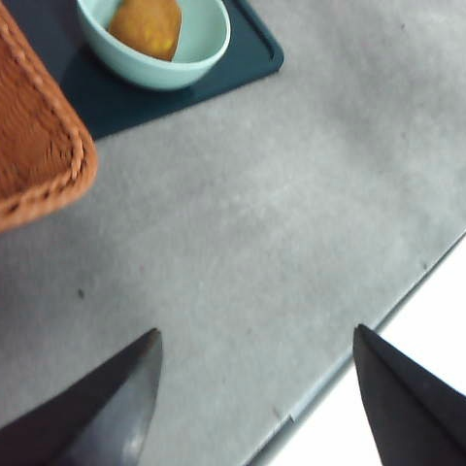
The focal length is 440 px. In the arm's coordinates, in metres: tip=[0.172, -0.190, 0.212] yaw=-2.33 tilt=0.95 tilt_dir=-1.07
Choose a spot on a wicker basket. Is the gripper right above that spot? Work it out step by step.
Wicker basket: pixel (20, 159)
Going straight down, the gripper lands at: (142, 424)
Error right in the image ≈ -0.104 m
Error up in the image ≈ 0.153 m
Image right, in the arm's axes = (cos(yaw), sin(yaw)) = (cos(-2.33), sin(-2.33)) = (-0.688, -0.725)
Image up, in the arm's axes = (-sin(yaw), cos(yaw)) = (0.725, -0.688)
Move = error right × image right + error up × image up = -0.104 × (-0.688, -0.725) + 0.153 × (0.725, -0.688) = (0.182, -0.030) m
Target = tip + move = (0.172, -0.190) + (0.182, -0.030) = (0.354, -0.220) m
Length of the move = √(0.182² + (-0.030)²) = 0.184 m
Lined up (within 0.02 m)? 0.184 ≥ 0.02, so no
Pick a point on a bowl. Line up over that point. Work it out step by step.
Bowl: pixel (206, 24)
Going straight down, the gripper lands at: (142, 424)
Error right in the image ≈ 0.005 m
Error up in the image ≈ 0.317 m
Image right, in the arm's axes = (cos(yaw), sin(yaw)) = (cos(-2.33), sin(-2.33)) = (-0.688, -0.725)
Image up, in the arm's axes = (-sin(yaw), cos(yaw)) = (0.725, -0.688)
Move = error right × image right + error up × image up = 0.005 × (-0.688, -0.725) + 0.317 × (0.725, -0.688) = (0.226, -0.222) m
Target = tip + move = (0.172, -0.190) + (0.226, -0.222) = (0.398, -0.412) m
Length of the move = √(0.226² + (-0.222)²) = 0.317 m
Already lined up (within 0.02 m)? 0.317 ≥ 0.02, so no
